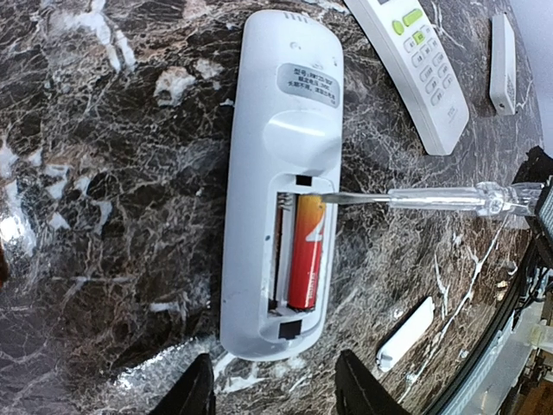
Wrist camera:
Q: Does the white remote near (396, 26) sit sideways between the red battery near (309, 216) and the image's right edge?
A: yes
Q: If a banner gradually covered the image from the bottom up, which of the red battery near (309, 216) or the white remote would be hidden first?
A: the red battery
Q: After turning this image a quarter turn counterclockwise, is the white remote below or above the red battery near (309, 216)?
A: above
